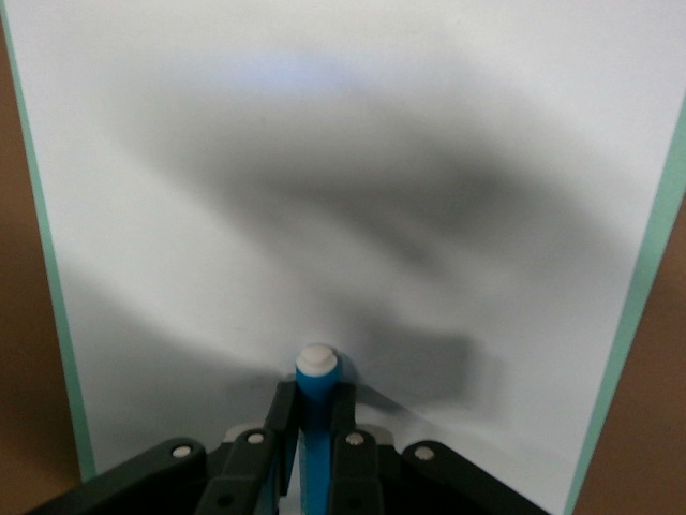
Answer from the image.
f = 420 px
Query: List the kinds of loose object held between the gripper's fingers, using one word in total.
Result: Marker
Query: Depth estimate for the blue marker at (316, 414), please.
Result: about 6.0 inches
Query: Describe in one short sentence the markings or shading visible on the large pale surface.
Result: It is blank apart from soft, blurry grey shadows and a faint bluish glow near the top.
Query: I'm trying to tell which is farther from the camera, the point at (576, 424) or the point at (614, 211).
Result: the point at (576, 424)
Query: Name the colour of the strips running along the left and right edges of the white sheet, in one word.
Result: Green
